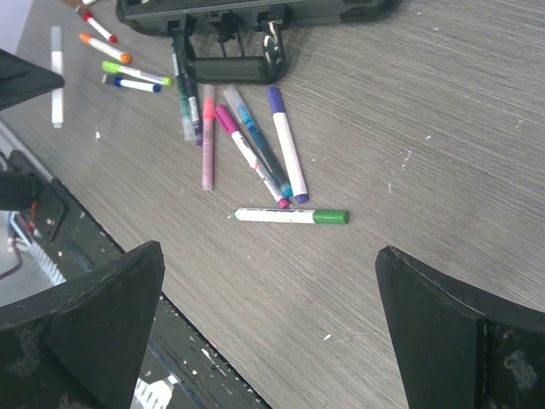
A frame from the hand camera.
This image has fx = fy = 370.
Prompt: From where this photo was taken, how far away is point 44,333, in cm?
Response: approx. 7.3 centimeters

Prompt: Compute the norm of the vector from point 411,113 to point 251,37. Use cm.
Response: approx. 19.1 centimeters

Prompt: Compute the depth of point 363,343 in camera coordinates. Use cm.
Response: approx. 31.5 centimeters

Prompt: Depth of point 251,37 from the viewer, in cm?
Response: approx. 39.1 centimeters

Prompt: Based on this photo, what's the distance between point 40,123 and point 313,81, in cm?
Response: approx. 50.0 centimeters

